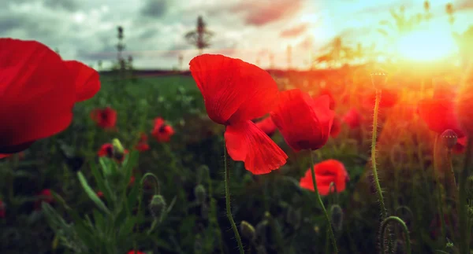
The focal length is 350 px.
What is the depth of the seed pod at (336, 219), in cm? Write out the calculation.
Edge pixels: (336, 204), (336, 231)
Real span: about 2.4 cm
Span in the image = 231 - 204 = 27 px
Distance from the camera = focal length * real span / span in the image = 350 * 2.4 / 27 = 31.1 cm
